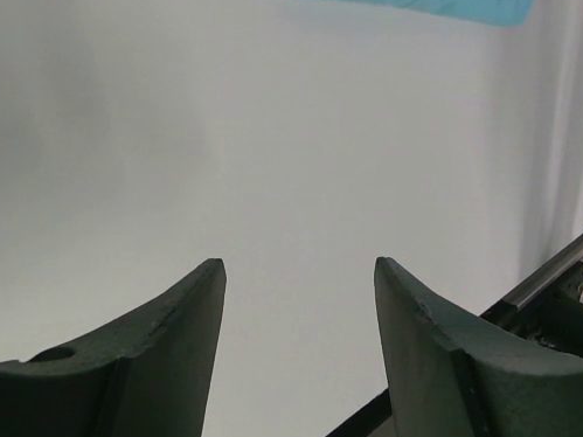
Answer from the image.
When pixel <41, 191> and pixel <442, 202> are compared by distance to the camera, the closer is pixel <41, 191>.
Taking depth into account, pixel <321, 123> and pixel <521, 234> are 316 millimetres apart.
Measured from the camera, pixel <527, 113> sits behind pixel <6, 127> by 234 millimetres.
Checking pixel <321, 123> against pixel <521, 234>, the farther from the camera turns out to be pixel <521, 234>.
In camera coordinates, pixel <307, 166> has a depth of 265 millimetres.
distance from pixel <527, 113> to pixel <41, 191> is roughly 394 millimetres
